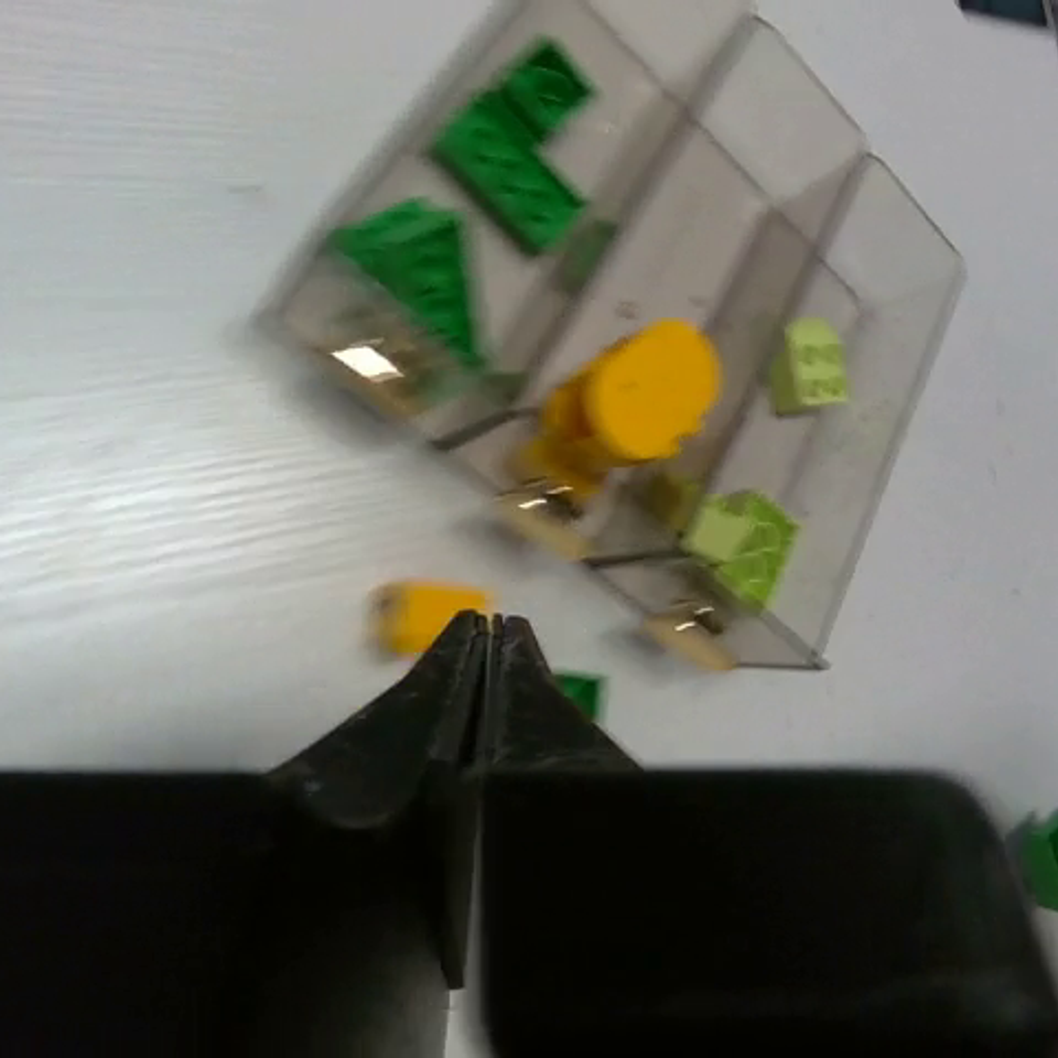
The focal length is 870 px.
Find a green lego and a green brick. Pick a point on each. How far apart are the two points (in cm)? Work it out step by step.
Green lego: pixel (810, 369), depth: about 41.0 cm
Green brick: pixel (545, 89), depth: about 34.9 cm
Offset across the image: about 16.3 cm
Depth offset = 41.0 - 34.9 = 6.1 cm
Straight-line distance = sqrt(offset across the image^2 + depth offset^2) = sqrt(16.3^2 + 6.1^2) = 17.4 cm
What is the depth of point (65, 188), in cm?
27.9
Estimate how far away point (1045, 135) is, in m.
0.578
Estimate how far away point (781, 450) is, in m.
0.423
